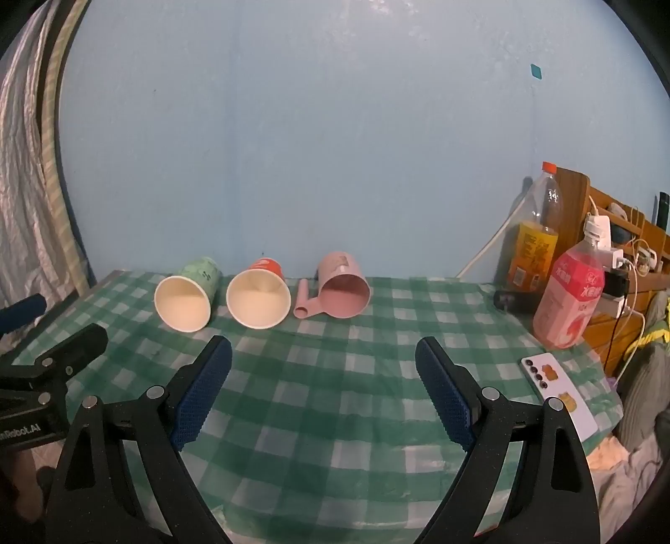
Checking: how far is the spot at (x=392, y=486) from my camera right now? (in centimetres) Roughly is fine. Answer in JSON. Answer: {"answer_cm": 15}
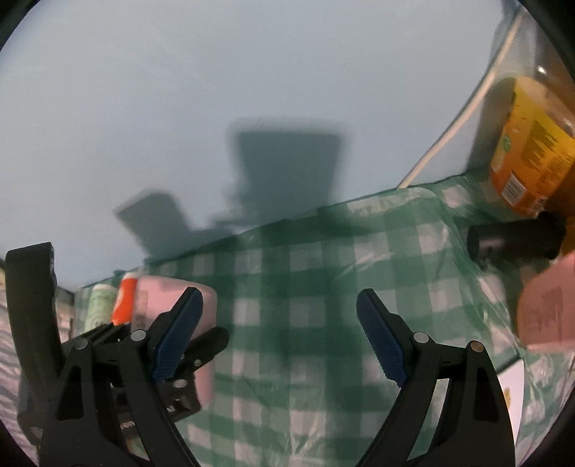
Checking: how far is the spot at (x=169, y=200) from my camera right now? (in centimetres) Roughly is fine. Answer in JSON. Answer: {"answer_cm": 20}
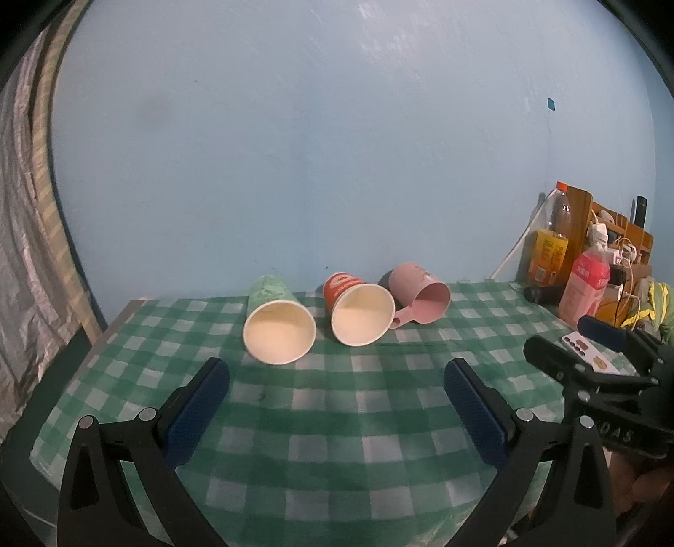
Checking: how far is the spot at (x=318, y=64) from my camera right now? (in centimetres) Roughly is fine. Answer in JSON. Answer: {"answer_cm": 29}
